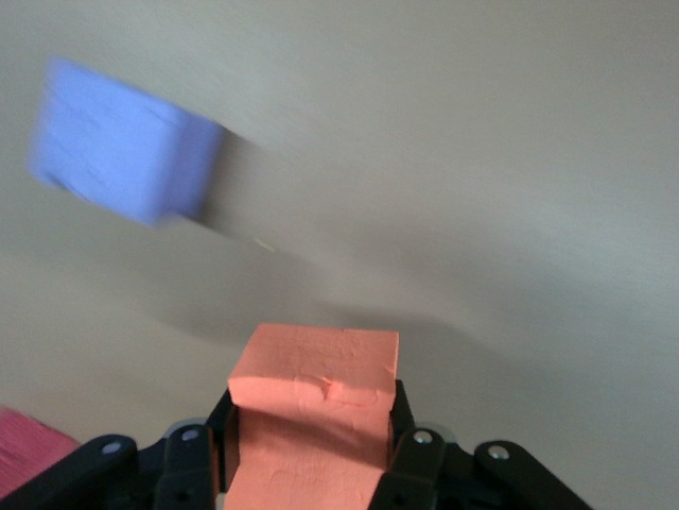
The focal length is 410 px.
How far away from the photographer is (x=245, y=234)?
25.6cm

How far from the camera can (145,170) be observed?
195 mm

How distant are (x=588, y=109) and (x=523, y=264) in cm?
9.4

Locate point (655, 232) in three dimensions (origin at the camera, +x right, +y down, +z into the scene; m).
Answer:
(0.186, -0.016, 0.243)

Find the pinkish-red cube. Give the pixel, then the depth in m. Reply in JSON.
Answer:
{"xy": [22, 452], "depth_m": 0.273}

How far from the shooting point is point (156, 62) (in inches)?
9.35

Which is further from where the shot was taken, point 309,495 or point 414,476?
point 309,495

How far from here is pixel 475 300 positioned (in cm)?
25.7

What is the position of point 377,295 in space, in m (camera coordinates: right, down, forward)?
(0.022, 0.023, 0.260)

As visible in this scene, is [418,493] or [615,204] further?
[615,204]

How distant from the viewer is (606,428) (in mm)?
271

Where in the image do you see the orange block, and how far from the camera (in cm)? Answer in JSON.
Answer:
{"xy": [314, 367], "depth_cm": 14.9}

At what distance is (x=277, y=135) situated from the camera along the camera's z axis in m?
0.243

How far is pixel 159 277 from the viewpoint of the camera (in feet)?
0.869

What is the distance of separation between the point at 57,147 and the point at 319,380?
0.169m

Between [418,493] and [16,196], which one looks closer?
[418,493]

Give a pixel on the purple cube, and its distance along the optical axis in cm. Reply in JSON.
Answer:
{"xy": [116, 145], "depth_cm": 19.3}

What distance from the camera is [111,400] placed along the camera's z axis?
0.285 meters

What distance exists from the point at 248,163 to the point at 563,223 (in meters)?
0.192

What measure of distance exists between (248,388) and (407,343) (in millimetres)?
147
